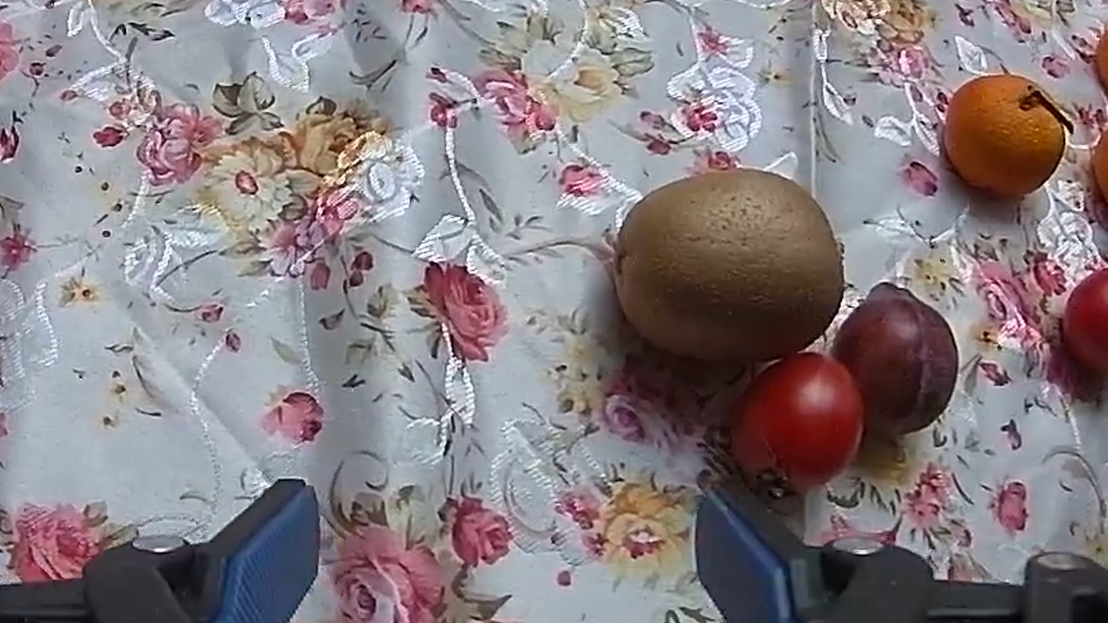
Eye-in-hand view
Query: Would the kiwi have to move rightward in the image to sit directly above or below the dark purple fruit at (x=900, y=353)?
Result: yes
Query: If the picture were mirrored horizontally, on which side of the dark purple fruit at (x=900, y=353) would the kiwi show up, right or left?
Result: right
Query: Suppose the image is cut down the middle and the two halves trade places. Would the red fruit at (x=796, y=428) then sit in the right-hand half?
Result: no
